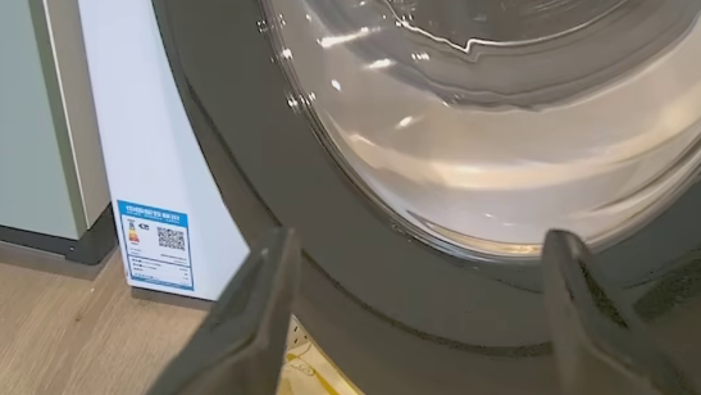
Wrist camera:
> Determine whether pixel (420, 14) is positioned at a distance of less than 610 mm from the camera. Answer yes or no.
yes
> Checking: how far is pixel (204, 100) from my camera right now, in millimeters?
That's 449 mm.
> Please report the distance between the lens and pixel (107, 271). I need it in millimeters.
751 mm or so.
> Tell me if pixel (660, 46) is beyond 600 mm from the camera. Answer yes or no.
no
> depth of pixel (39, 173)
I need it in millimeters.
Maybe 607 mm.
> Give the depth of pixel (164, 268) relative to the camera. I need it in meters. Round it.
It's about 0.67 m away.
